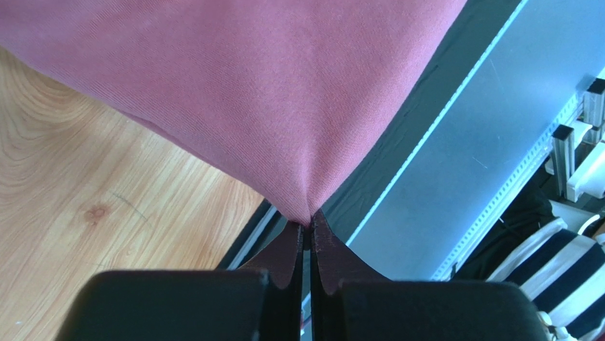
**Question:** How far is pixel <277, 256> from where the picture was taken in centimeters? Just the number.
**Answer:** 8.7

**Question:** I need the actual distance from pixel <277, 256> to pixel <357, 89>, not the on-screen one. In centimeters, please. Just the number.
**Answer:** 8.4

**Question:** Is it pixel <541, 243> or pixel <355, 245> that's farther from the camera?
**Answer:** pixel <541, 243>

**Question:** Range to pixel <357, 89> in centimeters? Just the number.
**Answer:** 13.8

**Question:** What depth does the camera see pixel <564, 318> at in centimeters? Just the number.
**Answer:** 76.1

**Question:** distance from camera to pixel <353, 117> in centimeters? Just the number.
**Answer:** 13.3

